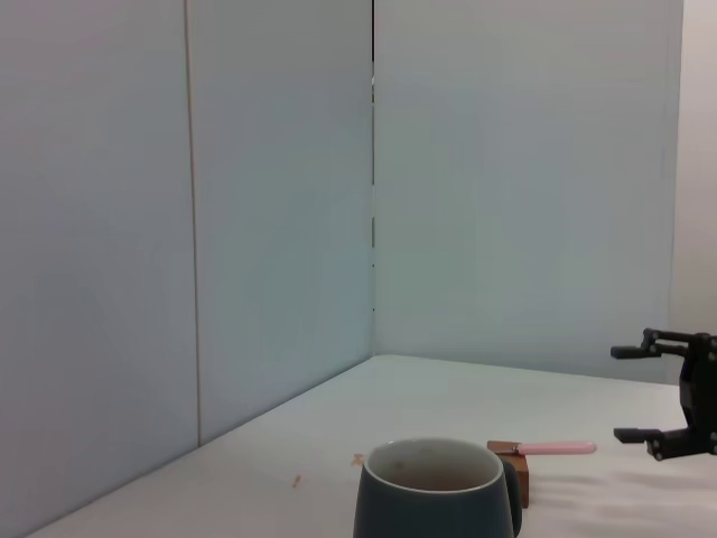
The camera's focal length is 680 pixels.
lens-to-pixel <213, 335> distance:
26.5 in.
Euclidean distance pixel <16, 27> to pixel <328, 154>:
17.7 in.
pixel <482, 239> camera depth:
37.4 in.
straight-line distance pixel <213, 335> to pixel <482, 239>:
17.1 in.
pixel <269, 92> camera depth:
29.5 in.
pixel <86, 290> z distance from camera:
20.9 in.
